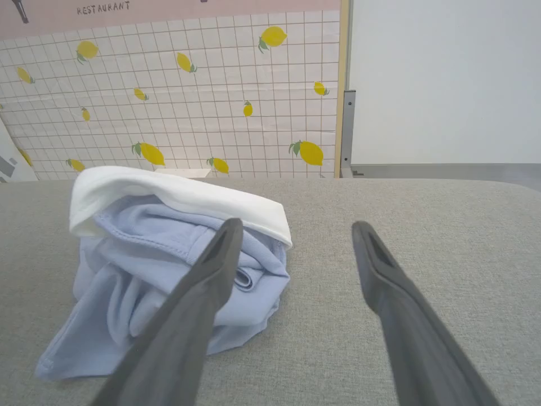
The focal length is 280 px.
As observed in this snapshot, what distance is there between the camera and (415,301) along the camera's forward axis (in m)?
0.07

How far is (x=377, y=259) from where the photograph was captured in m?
0.09

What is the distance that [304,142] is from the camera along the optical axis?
941mm

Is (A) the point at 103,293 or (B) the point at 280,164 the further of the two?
(B) the point at 280,164

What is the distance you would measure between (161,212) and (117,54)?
0.91 meters

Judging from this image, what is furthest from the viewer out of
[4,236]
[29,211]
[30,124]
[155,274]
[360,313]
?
[30,124]

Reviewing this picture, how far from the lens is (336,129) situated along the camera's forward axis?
899 mm

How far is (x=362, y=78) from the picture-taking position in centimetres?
97.0

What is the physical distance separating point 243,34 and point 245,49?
3.8cm

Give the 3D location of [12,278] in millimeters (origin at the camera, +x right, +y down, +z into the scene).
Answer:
(-284, 83, 313)

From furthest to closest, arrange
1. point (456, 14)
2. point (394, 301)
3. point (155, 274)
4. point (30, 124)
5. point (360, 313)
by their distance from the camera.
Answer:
point (30, 124)
point (456, 14)
point (360, 313)
point (155, 274)
point (394, 301)

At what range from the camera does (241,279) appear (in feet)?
0.73

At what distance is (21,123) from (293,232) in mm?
1252

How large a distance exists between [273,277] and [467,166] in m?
1.19

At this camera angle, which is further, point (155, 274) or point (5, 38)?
point (5, 38)

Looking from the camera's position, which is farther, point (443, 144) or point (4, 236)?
point (443, 144)

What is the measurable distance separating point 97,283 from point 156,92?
0.87 metres

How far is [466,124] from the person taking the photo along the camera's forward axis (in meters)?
1.00

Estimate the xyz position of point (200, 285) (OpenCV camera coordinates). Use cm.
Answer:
(-1.9, 2.2, 7.6)

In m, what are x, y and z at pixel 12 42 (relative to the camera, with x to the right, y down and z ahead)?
(-0.834, -0.519, 0.897)

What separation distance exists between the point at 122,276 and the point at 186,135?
0.86m

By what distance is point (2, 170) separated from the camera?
121.0 cm

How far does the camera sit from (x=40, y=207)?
0.45 metres
